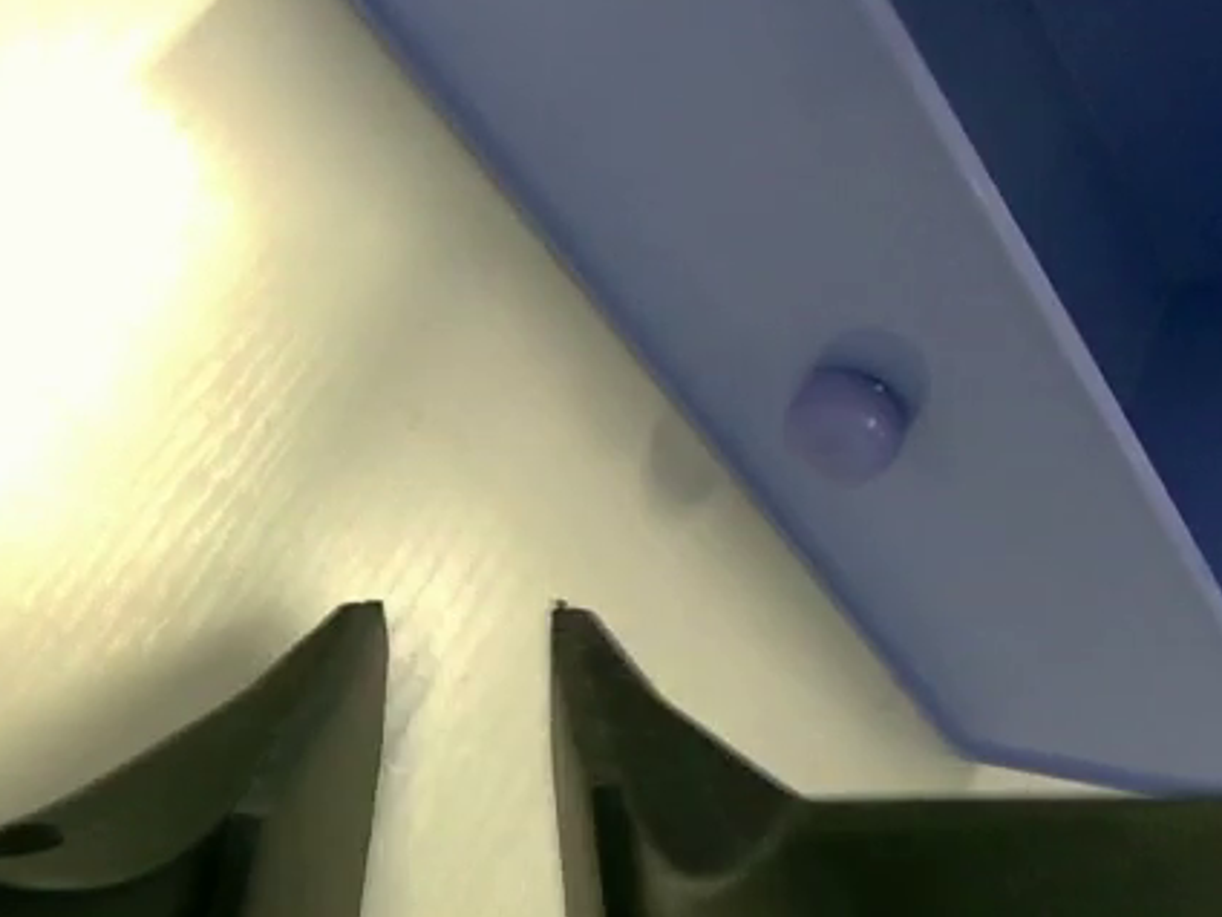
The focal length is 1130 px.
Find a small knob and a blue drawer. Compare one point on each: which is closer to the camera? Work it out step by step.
Small knob: at (848, 419), depth ≈ 17.7 cm
Blue drawer: at (917, 102), depth ≈ 12.9 cm
Compare the depths: 12.9 < 17.7
Closer: blue drawer
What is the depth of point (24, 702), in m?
0.14
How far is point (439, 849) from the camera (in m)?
0.18
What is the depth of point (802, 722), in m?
0.23
